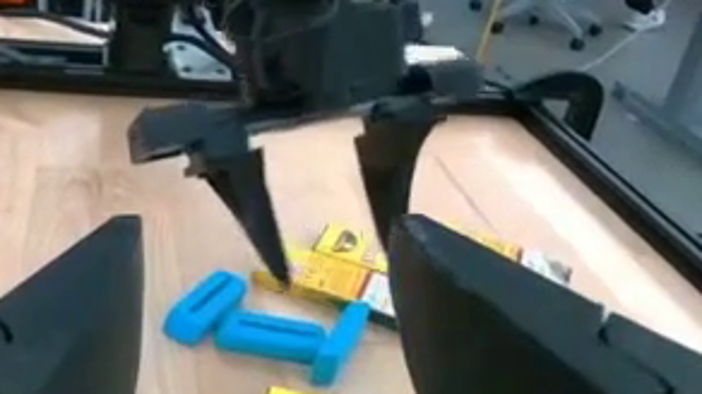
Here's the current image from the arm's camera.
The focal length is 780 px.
Q: So how far away from us is the spot at [671, 181] in this picture?
A: about 2.880 metres
Q: Need depth of the spot at [272, 222] from the camera.
A: about 0.383 metres
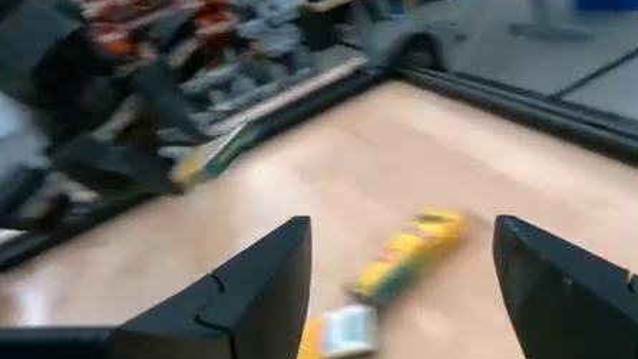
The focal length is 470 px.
Q: So how far away from us is the spot at [364, 2] in this picture?
A: about 2.448 metres
Q: Need depth of the spot at [516, 273] from the camera.
A: about 0.091 metres
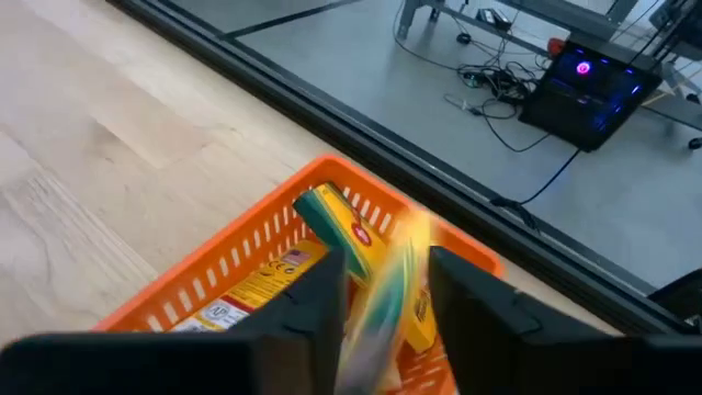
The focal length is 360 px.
Q: So how far away from us is the spot at [461, 178] in this picture?
A: about 1.625 metres
Q: Need depth of the spot at [159, 180] from the camera.
A: about 0.237 metres
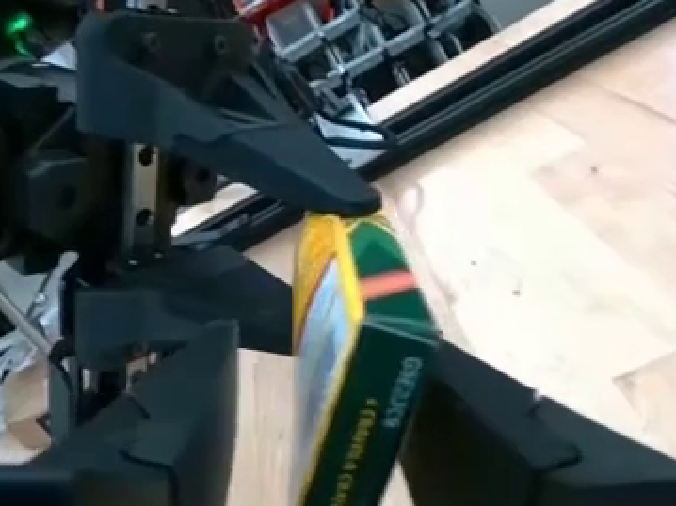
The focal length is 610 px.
Q: So how far away from us is the spot at [0, 405] in this picture?
A: about 0.483 metres
Q: Need depth of the spot at [319, 42] from the camera.
A: about 2.066 metres
